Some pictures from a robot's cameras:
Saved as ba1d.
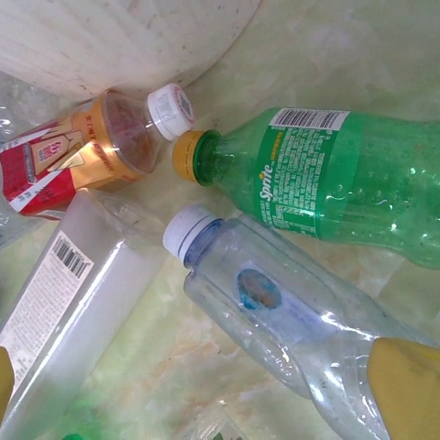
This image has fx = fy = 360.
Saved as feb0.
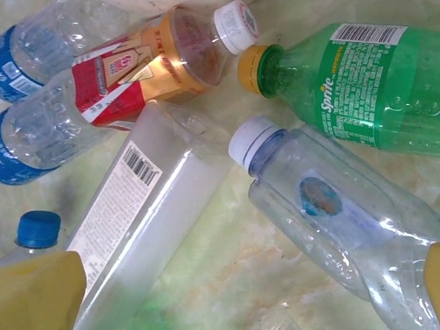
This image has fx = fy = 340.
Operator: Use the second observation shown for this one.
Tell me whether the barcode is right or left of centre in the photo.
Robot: Right.
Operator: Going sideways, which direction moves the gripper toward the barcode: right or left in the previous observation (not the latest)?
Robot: Right.
